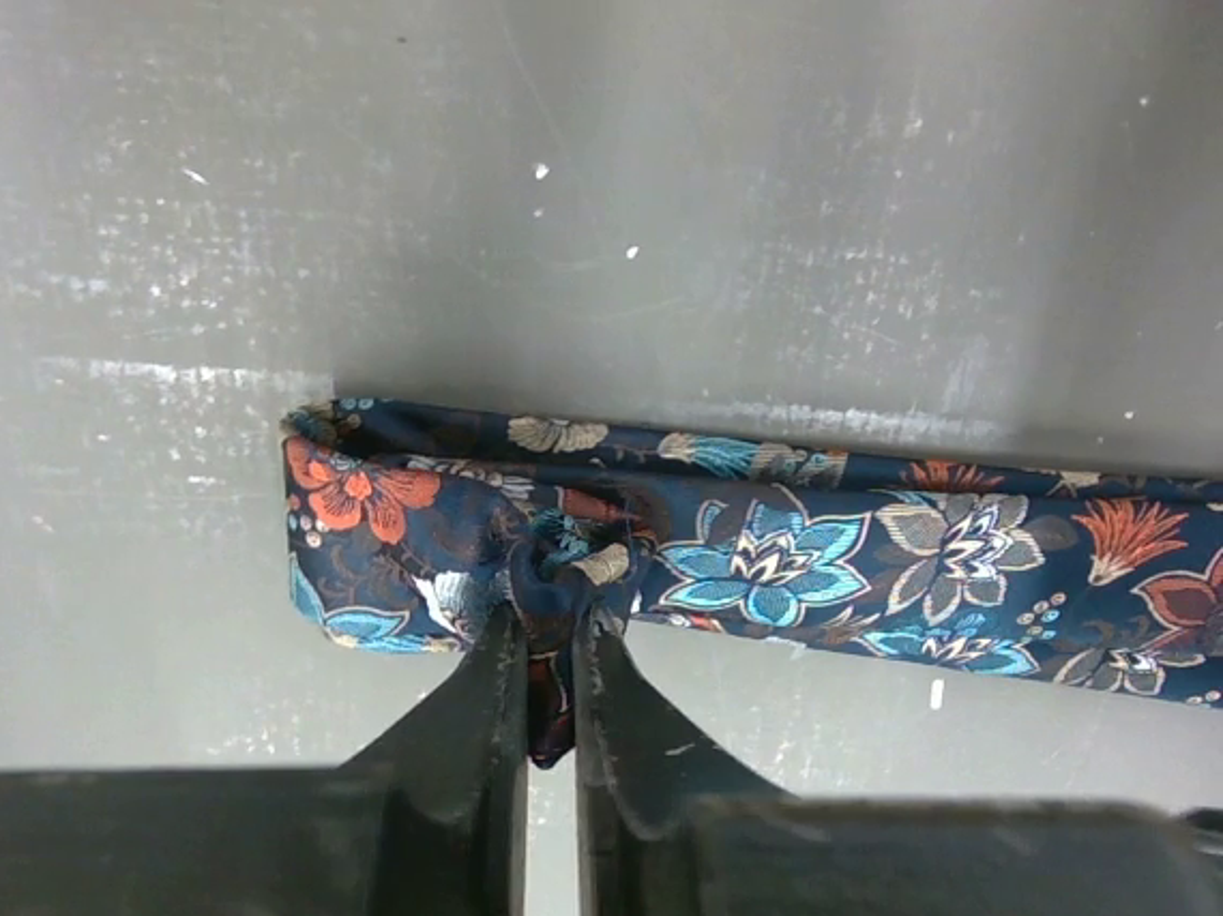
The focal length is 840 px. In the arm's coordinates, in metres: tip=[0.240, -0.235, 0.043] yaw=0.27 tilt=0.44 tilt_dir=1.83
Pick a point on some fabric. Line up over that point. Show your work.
Fabric: pixel (430, 513)
Going straight down, the gripper lands at: (554, 543)
Offset right in the picture ≈ -0.020 m
Offset up in the picture ≈ 0.021 m
Picture right, in the arm's axes = (cos(yaw), sin(yaw)) = (cos(0.27), sin(0.27)) = (0.964, 0.267)
Picture up, in the arm's axes = (-sin(yaw), cos(yaw)) = (-0.267, 0.964)
Move = offset right × picture right + offset up × picture up = -0.020 × (0.964, 0.267) + 0.021 × (-0.267, 0.964) = (-0.025, 0.015) m
Goal = tip + move = (0.240, -0.235) + (-0.025, 0.015) = (0.215, -0.220) m
Length of the move = √((-0.025)² + 0.015²) = 0.029 m
Lined up before the move (within 0.02 m)? 0.029 ≥ 0.02, so no
